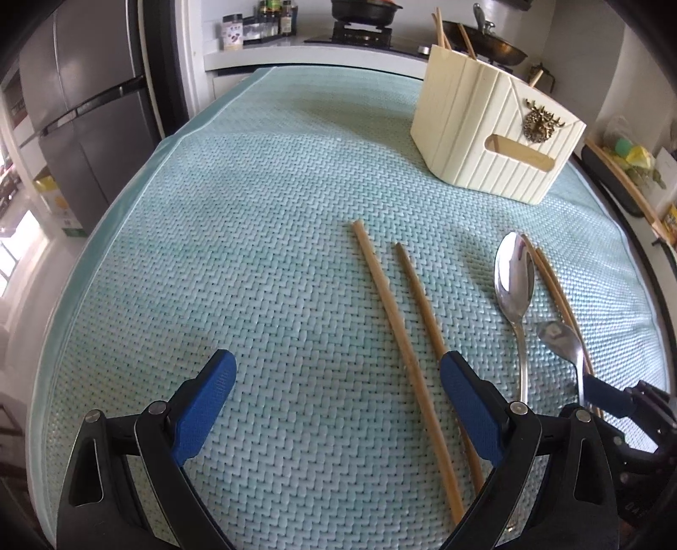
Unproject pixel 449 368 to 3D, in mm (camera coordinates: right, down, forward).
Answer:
(50, 39, 104)

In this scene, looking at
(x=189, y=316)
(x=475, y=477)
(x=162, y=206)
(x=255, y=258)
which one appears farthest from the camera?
(x=162, y=206)

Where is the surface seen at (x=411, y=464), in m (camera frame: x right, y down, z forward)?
(0.037, 0.090, 0.101)

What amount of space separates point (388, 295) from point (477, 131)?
0.534 ft

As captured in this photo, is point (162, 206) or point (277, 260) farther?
point (162, 206)

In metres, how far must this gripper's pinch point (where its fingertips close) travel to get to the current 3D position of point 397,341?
0.034

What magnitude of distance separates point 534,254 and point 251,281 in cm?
22.3

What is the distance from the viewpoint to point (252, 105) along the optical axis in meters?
0.305

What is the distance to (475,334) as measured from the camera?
0.142 meters

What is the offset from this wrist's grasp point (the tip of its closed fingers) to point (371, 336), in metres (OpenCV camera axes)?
(0.019, -0.004, 0.007)

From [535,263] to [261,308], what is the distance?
21.6 cm

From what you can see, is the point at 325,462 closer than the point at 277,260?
Yes

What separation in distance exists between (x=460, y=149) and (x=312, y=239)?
15.5 centimetres

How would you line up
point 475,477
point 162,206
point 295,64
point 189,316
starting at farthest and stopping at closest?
1. point 295,64
2. point 162,206
3. point 189,316
4. point 475,477

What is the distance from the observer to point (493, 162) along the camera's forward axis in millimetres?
194

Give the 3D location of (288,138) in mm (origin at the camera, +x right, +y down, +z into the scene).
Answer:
(-50, -146, 238)

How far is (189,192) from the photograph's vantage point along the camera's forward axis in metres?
0.193

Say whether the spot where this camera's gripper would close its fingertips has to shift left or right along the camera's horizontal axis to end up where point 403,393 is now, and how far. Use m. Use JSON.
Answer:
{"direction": "right", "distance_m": 0.034}

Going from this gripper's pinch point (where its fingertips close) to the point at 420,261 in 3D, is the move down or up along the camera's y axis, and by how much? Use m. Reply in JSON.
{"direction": "up", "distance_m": 0.047}

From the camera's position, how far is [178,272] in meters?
0.149

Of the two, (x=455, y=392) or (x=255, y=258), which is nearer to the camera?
(x=455, y=392)

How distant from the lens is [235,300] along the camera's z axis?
143mm

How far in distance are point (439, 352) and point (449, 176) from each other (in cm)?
16.9

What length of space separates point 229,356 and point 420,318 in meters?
0.105

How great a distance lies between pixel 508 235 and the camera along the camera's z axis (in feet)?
0.524

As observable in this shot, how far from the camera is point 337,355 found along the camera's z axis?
0.131 m

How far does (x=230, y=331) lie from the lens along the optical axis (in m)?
0.132
